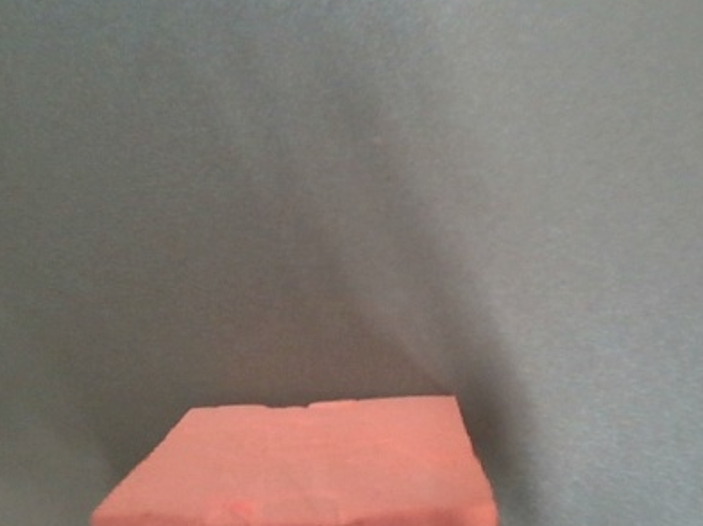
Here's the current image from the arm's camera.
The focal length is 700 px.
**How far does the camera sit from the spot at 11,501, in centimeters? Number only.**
16.9

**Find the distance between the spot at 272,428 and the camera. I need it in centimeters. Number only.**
14.3

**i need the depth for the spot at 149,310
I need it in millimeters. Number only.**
165

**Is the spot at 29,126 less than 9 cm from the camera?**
No

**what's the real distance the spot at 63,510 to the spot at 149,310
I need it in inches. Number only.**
2.2

